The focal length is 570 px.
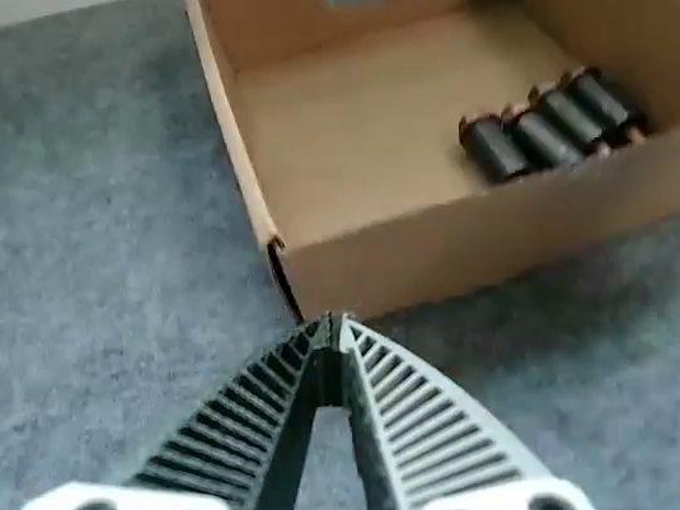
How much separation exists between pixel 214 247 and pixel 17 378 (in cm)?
9.1

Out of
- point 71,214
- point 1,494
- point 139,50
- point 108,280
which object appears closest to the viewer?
point 1,494

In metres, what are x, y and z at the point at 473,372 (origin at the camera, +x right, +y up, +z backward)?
(0.048, -0.042, -0.204)

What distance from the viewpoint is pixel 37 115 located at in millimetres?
331

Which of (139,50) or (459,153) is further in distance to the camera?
(139,50)

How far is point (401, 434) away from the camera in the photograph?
9.2 centimetres

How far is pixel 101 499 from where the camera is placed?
7.6 cm

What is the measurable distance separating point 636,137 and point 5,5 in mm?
399

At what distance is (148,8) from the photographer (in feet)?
1.256

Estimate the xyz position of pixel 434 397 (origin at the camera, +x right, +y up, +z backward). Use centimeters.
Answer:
(1.6, -2.5, -10.0)

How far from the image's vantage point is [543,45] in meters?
0.304

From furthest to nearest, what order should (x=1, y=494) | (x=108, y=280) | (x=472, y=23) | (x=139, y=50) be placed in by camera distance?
(x=139, y=50) > (x=472, y=23) > (x=108, y=280) > (x=1, y=494)

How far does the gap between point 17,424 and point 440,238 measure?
0.172 m

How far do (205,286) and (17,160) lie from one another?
0.146 metres

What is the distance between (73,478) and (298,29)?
0.241m

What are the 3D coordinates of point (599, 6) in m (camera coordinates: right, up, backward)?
(0.119, 0.114, -0.258)

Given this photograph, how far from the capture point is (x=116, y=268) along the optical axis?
0.257m

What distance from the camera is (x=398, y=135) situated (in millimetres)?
280

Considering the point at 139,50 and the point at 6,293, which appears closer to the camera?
the point at 6,293

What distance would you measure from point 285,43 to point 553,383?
22.9 cm

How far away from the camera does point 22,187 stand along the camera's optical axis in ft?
0.977

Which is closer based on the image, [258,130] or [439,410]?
[439,410]

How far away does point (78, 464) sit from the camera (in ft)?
0.682
